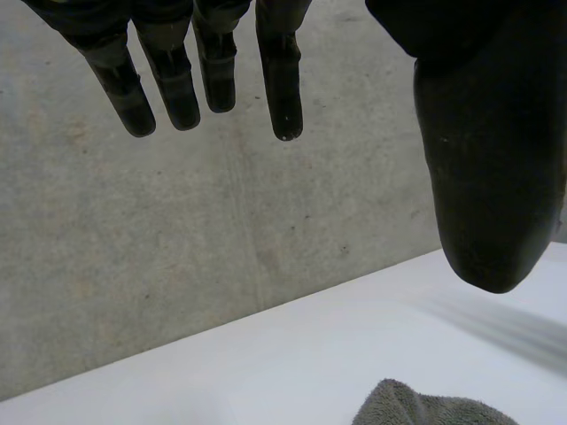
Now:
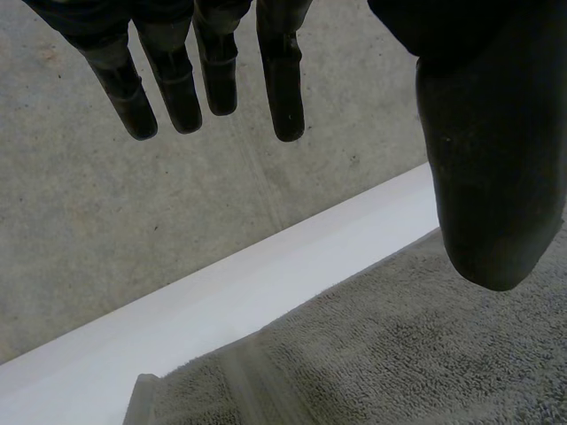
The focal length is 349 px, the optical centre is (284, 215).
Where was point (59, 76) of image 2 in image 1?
[84, 152]
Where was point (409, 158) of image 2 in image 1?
[397, 254]
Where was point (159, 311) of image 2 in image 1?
[135, 386]
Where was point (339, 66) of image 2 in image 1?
[345, 163]
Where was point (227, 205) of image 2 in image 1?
[217, 282]
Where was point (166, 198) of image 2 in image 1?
[162, 270]
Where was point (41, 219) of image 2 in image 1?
[43, 278]
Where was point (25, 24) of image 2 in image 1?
[63, 104]
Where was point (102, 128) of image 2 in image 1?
[114, 202]
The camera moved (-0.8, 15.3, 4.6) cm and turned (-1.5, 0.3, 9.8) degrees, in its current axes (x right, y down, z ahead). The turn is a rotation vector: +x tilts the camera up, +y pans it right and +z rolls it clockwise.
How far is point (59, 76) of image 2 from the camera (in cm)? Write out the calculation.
Match in image 1: (84, 152)
Lens distortion: small
Corrected for the turn = (84, 152) rotated by (1.5, -0.3, -9.8) degrees = (72, 178)
Parallax in y = 178 - 76 = 102 px
Pixels from centre = 178 - 215 = -37 px
Depth = (focal length · move down - pixels from centre · move ahead) / parallax = (349 · 15.3 - (-37) · 4.6) / 102 = (5339.7 - (-170.2)) / 102 = 5509.9 / 102 = 54.0 cm
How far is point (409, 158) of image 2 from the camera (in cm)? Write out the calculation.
Match in image 1: (397, 254)
Lens distortion: small
Corrected for the turn = (397, 254) rotated by (1.5, -0.3, -9.8) degrees = (399, 225)
Parallax in y = 225 - 158 = 67 px
Pixels from centre = 225 - 215 = 10 px
Depth = (focal length · move down - pixels from centre · move ahead) / parallax = (349 · 15.3 - 10 · 4.6) / 67 = (5339.7 - 46) / 67 = 5293.7 / 67 = 79.0 cm
